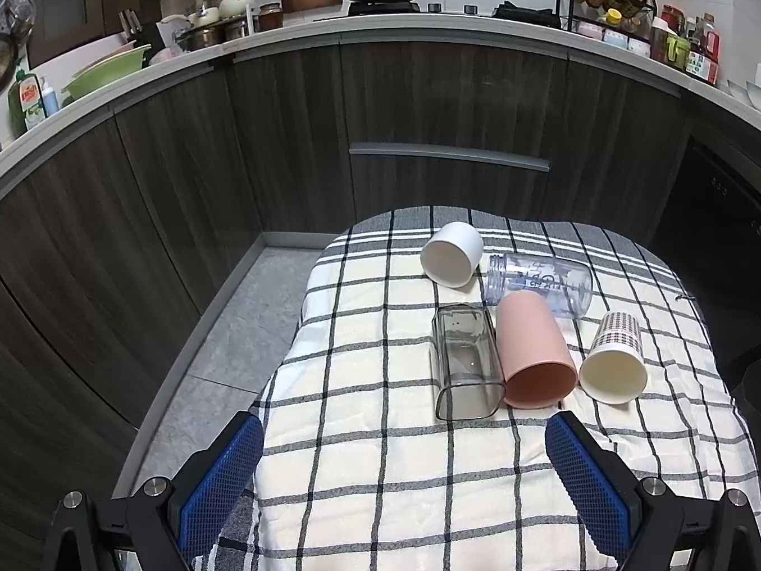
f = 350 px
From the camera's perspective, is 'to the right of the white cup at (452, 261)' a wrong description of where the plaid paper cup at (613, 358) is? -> no
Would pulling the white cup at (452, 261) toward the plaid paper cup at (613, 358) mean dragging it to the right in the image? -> yes
